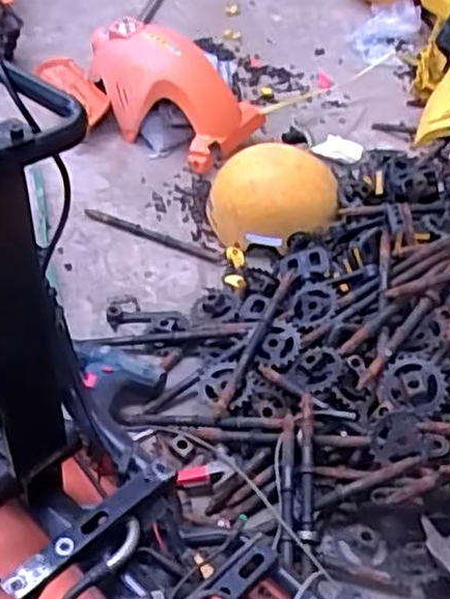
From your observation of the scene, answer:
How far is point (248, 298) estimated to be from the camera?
118.8 centimetres

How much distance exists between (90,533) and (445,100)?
0.847m

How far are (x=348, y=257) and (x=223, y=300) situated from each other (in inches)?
8.36

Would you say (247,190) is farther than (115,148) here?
No

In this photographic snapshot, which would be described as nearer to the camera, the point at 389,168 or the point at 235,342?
the point at 235,342

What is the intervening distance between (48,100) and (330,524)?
2.170ft

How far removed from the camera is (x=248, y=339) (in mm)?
1110

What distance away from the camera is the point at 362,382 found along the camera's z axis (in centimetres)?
101.4

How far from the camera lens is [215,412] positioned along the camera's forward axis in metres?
1.033

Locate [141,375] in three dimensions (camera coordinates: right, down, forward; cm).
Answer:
(-12.1, 11.0, 106.3)

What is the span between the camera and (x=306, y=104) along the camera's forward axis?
1.766 m

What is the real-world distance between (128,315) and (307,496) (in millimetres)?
431

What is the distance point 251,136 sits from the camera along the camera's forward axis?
154.8 centimetres

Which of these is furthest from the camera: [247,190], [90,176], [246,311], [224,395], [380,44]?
[380,44]

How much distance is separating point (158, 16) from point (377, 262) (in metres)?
1.372

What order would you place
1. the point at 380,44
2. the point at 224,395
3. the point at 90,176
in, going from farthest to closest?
the point at 380,44 → the point at 90,176 → the point at 224,395

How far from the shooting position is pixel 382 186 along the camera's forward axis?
1.312 metres

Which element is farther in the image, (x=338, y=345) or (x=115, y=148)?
(x=115, y=148)

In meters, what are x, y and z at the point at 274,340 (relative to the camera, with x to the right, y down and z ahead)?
(0.073, 0.061, 1.102)

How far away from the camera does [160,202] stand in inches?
56.78

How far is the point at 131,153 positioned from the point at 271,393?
0.745m

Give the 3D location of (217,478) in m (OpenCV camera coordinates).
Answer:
(-0.011, 0.232, 0.960)

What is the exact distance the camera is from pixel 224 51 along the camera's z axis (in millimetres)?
2036
